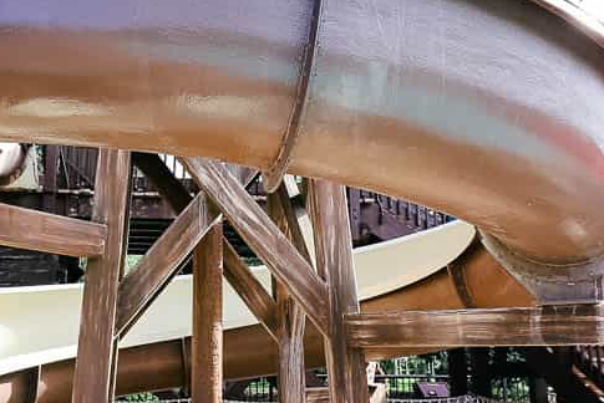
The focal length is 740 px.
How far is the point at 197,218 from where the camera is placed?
4.03 metres

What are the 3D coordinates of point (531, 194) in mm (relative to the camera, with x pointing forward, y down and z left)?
(2225, -20, -635)

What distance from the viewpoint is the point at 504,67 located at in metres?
2.05

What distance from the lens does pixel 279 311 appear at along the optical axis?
5.48 metres

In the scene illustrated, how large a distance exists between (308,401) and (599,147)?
14.0 feet

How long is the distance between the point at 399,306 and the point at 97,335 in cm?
258

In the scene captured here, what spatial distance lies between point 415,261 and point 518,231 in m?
4.24

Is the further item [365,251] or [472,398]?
[472,398]

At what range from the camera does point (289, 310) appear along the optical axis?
548 centimetres

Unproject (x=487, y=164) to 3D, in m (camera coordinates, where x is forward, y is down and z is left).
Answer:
(2.10, -0.10, -0.49)

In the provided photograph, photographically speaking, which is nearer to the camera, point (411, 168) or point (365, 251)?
point (411, 168)

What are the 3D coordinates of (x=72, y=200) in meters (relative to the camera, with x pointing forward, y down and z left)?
(8.80, -0.01, 2.82)

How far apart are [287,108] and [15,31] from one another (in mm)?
699

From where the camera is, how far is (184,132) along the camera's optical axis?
1890mm

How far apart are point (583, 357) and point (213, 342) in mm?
4858

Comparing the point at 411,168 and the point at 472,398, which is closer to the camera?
the point at 411,168

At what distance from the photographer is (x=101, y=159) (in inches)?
162

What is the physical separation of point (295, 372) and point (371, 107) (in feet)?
12.7

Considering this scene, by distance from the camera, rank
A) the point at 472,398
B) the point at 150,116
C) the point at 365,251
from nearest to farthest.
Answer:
the point at 150,116 → the point at 365,251 → the point at 472,398

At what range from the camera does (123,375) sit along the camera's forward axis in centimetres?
597

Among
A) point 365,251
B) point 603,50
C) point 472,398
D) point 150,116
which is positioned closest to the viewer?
point 150,116

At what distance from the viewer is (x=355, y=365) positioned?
12.4ft

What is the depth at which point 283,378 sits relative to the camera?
5.47 metres
